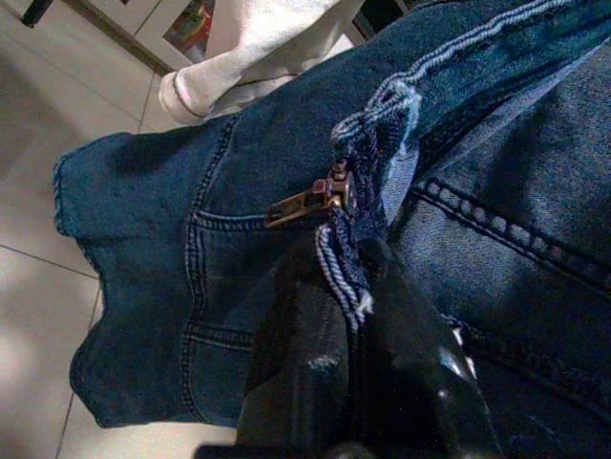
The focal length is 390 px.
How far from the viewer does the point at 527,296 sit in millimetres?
106

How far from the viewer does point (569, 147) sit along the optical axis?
0.114 meters

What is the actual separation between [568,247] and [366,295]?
74mm

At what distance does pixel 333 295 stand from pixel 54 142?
99.6 cm

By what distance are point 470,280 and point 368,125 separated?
0.057 m

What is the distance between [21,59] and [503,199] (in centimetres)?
109.9

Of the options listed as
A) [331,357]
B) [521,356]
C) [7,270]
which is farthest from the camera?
[7,270]

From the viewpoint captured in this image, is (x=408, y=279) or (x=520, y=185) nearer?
(x=408, y=279)

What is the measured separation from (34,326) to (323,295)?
2.543 feet

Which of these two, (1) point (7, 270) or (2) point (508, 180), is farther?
(1) point (7, 270)

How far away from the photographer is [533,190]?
0.113 meters

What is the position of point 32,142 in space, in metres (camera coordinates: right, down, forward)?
(-0.596, -0.189, 0.836)

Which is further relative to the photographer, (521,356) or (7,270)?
(7,270)

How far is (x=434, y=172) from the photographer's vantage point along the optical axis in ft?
0.383

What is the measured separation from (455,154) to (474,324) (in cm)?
4.9

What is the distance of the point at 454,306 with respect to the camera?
10.9 centimetres

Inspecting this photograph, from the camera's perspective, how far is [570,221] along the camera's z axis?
0.352 ft

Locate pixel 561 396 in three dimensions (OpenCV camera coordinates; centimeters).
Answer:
(6.4, 4.2, 9.7)

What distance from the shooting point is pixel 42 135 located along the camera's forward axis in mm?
849

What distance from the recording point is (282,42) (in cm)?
19.6

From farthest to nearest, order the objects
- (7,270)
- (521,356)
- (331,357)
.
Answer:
(7,270) > (521,356) > (331,357)

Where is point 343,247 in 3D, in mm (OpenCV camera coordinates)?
(7, 3, 72)

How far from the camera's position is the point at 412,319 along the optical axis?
0.062 metres
